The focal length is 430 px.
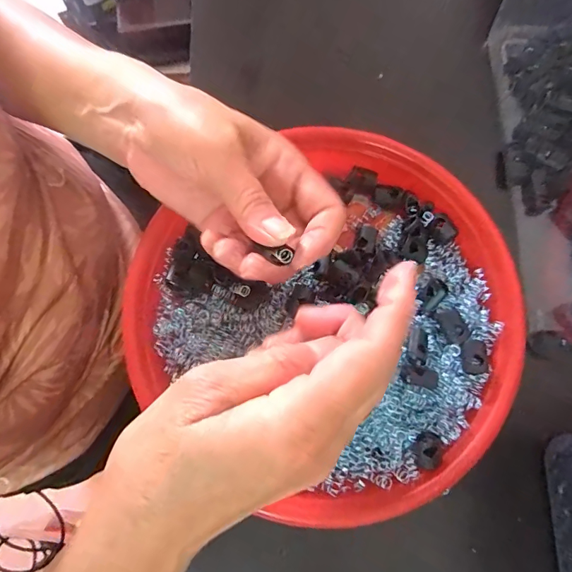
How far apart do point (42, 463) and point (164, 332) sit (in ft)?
0.637

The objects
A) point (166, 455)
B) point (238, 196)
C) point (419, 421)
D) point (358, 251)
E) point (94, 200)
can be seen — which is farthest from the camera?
point (94, 200)

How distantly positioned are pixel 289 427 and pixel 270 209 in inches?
4.01

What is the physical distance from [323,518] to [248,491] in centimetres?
11.8

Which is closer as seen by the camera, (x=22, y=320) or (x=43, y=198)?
(x=22, y=320)

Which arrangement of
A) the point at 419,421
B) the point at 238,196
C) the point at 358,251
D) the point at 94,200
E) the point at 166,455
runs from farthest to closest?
the point at 94,200, the point at 358,251, the point at 419,421, the point at 238,196, the point at 166,455

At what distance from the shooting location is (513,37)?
0.325 m

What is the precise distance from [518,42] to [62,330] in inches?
15.63

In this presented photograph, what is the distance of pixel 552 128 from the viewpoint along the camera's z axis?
29.7 cm

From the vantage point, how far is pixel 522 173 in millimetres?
299

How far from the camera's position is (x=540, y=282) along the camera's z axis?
11.54 inches

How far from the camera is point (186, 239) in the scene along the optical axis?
0.276m

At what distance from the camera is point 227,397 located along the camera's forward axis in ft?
0.500

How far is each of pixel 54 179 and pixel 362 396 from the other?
0.291 m

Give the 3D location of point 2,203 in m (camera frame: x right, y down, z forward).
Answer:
(-0.170, -0.050, 0.255)

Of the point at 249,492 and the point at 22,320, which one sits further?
the point at 22,320

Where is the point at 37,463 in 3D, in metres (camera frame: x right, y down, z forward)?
(-0.205, 0.147, 0.351)

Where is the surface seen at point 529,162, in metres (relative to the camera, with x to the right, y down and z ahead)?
(0.170, -0.086, 0.297)

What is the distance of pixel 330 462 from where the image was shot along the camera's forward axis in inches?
6.27

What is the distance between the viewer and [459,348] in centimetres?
25.8

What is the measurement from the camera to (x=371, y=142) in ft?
0.928

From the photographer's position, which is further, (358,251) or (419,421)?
(358,251)
